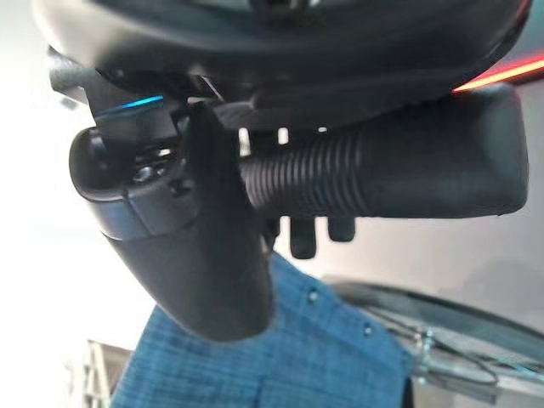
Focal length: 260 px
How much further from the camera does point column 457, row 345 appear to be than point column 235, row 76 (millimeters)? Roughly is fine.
Roughly 244 millimetres.
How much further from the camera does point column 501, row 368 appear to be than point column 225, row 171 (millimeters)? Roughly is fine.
Roughly 230 millimetres.
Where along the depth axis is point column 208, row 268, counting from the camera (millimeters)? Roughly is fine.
I'd estimate 69 millimetres.
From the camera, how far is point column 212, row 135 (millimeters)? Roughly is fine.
That's 62 millimetres.
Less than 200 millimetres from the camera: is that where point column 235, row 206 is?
yes
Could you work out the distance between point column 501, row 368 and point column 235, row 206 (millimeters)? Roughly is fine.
They're about 404 millimetres apart.
